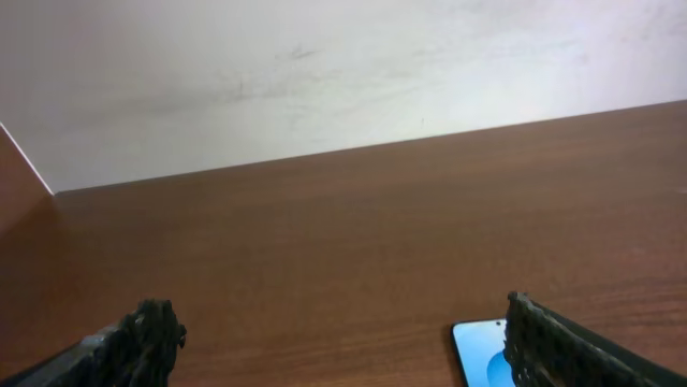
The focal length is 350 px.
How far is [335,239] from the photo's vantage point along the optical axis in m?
0.406

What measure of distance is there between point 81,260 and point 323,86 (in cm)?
41.8

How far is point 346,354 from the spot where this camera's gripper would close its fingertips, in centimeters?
20.2

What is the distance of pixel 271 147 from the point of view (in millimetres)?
615

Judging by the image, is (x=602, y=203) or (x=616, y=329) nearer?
(x=616, y=329)

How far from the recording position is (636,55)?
1.815 ft

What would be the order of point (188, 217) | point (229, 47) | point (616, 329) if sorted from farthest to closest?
point (229, 47) > point (188, 217) > point (616, 329)

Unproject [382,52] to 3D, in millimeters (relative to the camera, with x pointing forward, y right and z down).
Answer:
(541, 60, -221)

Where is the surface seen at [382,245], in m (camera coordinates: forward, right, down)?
(0.382, 0.042, 0.056)

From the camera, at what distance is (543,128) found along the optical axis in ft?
1.902

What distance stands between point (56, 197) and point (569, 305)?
791 millimetres

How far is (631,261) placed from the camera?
31.2 cm

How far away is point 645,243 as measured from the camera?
32.9 centimetres

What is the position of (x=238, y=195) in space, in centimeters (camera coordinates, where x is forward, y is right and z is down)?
(53.3, -16.1, 0.1)

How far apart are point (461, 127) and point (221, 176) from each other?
16.63 inches

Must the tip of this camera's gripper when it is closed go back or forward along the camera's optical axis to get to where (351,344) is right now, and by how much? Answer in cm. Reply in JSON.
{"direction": "forward", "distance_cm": 18.6}

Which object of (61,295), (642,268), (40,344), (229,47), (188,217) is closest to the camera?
(642,268)

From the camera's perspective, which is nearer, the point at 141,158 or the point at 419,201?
the point at 419,201

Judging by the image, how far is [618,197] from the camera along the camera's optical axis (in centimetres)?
39.5

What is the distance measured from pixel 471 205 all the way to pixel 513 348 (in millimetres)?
349

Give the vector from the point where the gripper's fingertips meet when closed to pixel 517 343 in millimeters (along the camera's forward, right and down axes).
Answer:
(-5, 46, 5)

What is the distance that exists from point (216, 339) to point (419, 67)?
47.4 centimetres

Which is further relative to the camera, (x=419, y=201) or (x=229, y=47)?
(x=229, y=47)

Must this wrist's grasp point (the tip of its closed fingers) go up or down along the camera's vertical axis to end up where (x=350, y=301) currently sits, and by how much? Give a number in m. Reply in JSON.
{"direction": "down", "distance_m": 0.065}

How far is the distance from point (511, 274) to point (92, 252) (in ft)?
1.655

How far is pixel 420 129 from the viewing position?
60.8 centimetres

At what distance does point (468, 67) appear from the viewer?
0.556 meters
